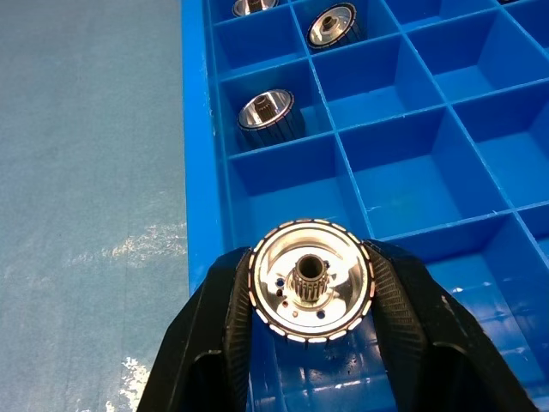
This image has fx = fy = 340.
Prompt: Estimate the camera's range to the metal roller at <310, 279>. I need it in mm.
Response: ~90 mm

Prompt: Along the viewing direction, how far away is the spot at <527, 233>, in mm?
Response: ~106 mm

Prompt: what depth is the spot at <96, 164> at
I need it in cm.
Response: ~22 cm

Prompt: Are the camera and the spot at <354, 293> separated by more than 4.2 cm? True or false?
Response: True

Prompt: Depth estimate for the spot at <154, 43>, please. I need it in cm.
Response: ~27 cm

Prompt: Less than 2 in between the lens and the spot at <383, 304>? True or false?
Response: False

